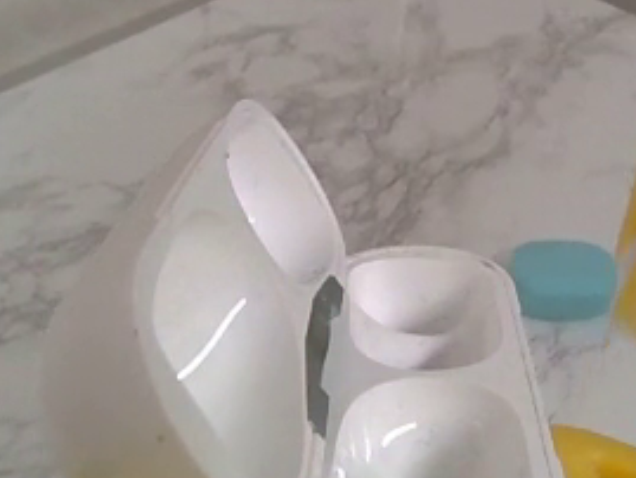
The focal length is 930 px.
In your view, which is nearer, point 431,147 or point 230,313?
point 230,313

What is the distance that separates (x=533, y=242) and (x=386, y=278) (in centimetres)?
44.8

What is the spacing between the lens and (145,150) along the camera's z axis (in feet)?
1.879

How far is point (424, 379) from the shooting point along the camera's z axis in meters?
0.077

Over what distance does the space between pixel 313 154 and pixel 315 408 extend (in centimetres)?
50.8

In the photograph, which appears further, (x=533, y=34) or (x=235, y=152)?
(x=533, y=34)

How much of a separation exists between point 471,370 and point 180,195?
2.8 centimetres

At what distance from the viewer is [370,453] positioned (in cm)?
7.1

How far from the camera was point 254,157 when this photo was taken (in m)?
0.093

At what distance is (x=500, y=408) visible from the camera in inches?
2.96

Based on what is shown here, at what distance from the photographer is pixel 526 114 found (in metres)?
0.618

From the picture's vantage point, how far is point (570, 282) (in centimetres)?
47.5

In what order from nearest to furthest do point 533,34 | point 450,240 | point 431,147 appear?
point 450,240 < point 431,147 < point 533,34

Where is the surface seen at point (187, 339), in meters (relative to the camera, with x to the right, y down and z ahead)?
(-0.008, 0.006, 0.062)

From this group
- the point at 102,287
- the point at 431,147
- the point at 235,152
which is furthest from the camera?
the point at 431,147

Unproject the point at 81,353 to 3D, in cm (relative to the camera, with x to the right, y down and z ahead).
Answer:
(-1.4, 0.7, 5.8)

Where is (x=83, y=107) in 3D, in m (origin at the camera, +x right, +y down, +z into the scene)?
(-0.147, -0.084, 0.601)

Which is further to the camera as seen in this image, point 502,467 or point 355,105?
point 355,105

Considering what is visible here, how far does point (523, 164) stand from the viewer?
22.77 inches

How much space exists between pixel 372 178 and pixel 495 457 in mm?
494

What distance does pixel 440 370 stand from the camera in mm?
80

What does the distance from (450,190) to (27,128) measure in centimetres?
26.2

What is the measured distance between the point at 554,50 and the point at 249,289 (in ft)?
2.118
